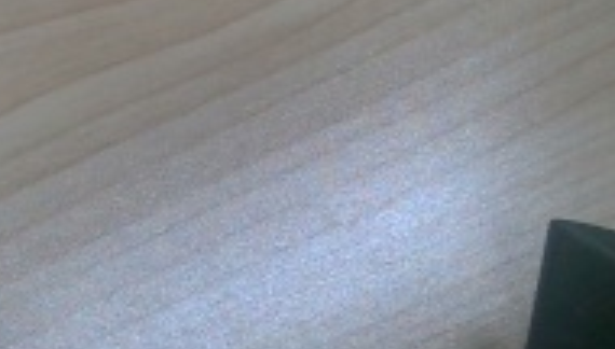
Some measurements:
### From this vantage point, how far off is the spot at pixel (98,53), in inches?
Approximately 6.3 inches.

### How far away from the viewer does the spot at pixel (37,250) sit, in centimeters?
The camera is 13.1 centimeters from the spot at pixel (37,250).

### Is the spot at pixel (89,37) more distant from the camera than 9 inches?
No.

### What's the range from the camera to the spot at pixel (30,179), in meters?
0.139 meters.

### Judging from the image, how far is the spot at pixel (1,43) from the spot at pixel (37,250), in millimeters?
About 56 millimeters apart.

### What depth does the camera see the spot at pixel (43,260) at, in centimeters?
13.1 centimeters.

